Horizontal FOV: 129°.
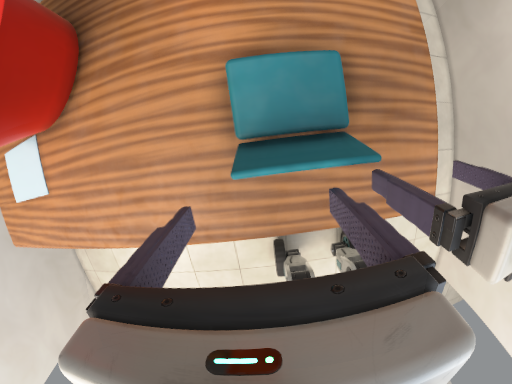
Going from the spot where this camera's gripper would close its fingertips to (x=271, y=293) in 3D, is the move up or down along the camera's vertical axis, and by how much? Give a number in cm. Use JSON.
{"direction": "down", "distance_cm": 1.7}

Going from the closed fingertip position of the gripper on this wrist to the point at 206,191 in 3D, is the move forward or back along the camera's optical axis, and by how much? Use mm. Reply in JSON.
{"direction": "forward", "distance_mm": 121}

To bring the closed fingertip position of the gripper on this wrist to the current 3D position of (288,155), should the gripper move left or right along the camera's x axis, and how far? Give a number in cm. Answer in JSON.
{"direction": "right", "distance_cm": 2.7}

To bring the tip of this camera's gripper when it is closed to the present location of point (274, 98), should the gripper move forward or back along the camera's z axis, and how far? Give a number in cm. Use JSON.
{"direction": "forward", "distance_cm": 3.4}

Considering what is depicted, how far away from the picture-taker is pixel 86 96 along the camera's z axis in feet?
0.93

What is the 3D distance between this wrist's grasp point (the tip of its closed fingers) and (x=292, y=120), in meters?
0.11

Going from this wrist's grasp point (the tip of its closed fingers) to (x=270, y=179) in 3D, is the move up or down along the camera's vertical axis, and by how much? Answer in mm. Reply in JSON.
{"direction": "up", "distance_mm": 34}

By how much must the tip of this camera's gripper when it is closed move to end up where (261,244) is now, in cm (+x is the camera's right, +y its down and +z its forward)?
(2.8, 28.7, 107.8)

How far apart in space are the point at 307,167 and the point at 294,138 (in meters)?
0.09

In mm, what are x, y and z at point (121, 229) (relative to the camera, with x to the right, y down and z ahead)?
(-241, 67, 354)

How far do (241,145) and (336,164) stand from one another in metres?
0.12

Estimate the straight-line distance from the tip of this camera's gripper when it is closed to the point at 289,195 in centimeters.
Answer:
12.9

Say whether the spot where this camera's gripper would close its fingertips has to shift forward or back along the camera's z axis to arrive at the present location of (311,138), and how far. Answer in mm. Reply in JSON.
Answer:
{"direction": "forward", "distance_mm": 49}

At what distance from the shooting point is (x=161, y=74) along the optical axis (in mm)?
278

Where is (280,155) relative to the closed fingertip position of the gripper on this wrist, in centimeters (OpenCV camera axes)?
(1.9, -5.1, 0.8)

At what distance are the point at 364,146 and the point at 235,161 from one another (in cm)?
13.2

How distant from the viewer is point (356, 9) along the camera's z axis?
0.24 metres

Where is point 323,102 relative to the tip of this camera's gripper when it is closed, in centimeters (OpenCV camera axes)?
(7.4, -12.0, 3.4)

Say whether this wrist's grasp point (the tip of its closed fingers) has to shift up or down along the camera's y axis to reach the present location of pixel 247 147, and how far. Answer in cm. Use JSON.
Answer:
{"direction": "up", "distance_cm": 6.7}

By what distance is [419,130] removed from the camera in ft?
0.95
